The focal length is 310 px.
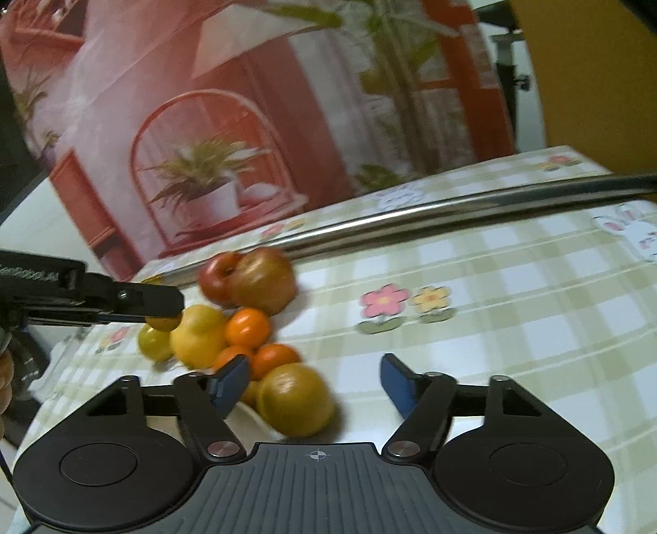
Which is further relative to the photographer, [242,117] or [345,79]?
[242,117]

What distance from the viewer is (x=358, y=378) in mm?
202

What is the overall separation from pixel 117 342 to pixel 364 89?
629 mm

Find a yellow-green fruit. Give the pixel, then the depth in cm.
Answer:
(295, 404), 16.4 cm

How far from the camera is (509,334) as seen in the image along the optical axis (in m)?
0.173

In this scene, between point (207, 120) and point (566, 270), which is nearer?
point (566, 270)

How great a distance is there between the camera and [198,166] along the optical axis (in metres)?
0.647

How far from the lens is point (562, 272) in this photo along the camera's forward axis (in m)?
0.184

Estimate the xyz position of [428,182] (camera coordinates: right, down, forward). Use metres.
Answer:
(0.160, -0.153, 0.402)

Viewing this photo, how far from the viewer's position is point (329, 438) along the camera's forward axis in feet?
0.570

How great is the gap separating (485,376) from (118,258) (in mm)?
1016

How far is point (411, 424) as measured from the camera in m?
0.067

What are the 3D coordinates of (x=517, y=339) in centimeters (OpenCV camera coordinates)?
(12.9, 3.2, 16.7)

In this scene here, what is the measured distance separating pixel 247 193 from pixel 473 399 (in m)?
0.689

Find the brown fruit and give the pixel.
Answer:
(164,322)

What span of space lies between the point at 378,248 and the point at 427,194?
0.413 ft

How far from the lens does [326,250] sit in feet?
1.132

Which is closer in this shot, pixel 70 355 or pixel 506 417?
pixel 506 417

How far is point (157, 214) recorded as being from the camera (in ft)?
2.420
